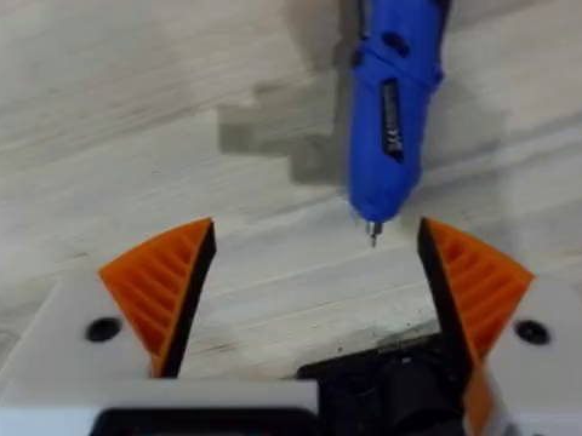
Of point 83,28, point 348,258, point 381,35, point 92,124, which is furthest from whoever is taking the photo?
point 348,258

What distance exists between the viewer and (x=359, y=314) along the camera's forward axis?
0.380 metres

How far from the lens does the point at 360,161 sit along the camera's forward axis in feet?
0.906

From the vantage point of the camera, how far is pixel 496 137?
12.02 inches

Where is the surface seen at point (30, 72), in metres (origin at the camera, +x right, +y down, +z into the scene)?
(-0.168, -0.095, 0.294)

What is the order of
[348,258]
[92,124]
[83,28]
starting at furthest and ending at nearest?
[348,258] → [92,124] → [83,28]

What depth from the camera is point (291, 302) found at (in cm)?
37.5

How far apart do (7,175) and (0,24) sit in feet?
0.337

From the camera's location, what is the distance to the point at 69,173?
32.6cm

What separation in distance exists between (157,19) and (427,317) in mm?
308

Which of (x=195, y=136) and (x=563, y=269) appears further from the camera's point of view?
(x=563, y=269)

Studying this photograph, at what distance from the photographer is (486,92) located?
11.48 inches

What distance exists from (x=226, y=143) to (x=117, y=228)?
111 millimetres

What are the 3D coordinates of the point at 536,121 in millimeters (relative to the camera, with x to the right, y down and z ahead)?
(170, -67, 299)

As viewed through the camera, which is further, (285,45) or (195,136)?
(195,136)

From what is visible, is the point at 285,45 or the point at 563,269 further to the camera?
the point at 563,269

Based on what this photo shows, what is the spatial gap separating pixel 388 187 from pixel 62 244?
253 millimetres

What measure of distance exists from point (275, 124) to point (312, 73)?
42mm

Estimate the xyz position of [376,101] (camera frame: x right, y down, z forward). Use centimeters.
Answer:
(5.0, -6.9, 25.7)

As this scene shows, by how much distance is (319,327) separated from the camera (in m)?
0.387

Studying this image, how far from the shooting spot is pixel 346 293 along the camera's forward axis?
1.213 feet

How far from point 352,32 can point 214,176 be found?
0.137 meters

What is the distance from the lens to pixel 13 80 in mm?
297
